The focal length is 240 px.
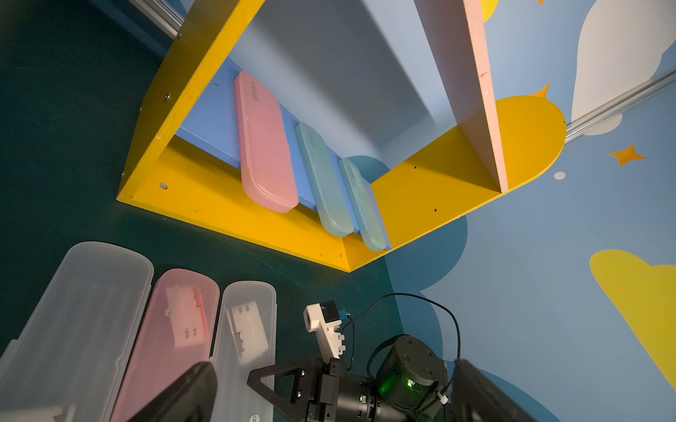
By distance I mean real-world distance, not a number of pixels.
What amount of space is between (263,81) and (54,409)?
0.546 metres

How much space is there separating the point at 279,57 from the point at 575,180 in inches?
33.26

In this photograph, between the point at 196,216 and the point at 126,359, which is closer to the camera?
the point at 126,359

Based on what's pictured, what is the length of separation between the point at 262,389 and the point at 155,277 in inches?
7.10

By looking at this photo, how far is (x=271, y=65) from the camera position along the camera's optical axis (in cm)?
51.5

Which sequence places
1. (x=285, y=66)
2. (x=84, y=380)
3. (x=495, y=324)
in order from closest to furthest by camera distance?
(x=84, y=380) → (x=285, y=66) → (x=495, y=324)

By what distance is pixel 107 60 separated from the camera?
37.3cm

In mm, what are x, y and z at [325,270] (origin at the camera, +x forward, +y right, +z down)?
(562, -31, 137)

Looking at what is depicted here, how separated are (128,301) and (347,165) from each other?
1.376 ft

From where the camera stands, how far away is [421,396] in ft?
0.804

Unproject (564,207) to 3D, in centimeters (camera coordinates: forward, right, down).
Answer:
(69.1, 64.3, -0.6)

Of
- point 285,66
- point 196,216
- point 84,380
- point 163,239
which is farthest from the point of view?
point 285,66

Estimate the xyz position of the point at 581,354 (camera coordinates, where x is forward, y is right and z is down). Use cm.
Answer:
(55.6, 58.3, 32.1)

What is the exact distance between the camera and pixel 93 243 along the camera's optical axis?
0.248 m

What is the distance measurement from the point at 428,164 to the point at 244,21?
502 millimetres

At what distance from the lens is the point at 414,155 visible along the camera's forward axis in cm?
62.9

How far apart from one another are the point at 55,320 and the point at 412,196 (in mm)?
602

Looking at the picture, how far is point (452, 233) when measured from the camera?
33.60 inches

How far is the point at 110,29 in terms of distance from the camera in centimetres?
40.3

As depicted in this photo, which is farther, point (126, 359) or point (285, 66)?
point (285, 66)

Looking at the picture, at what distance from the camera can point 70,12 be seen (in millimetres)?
363

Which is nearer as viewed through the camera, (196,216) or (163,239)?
(163,239)

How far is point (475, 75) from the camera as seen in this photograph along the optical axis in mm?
281
